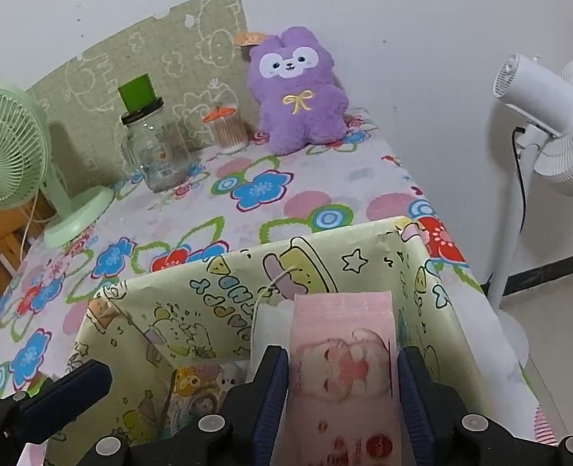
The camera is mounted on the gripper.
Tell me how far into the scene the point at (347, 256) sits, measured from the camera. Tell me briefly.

Around 18.0 centimeters.

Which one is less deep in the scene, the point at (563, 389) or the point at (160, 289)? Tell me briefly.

That would be the point at (160, 289).

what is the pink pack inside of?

the leaf-patterned storage bin

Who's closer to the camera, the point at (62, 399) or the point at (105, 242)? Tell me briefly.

Going with the point at (62, 399).

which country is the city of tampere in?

tampere is in finland.

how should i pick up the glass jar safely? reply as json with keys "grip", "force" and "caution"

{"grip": "around the sides of the glass body", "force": "gentle but firm", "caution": "glass can break, so don't squeeze hard or drop it"}

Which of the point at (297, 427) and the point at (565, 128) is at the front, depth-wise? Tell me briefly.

Closer: the point at (297, 427)

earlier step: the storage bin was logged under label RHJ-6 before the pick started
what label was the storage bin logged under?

RHJ-6

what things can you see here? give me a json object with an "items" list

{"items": ["purple plush toy", "glass jar with a green lid", "small container with an orange top", "pale green fan", "patterned storage bin", "pink pack", "floral tablecloth", "white device on a stand", "black gripper"]}

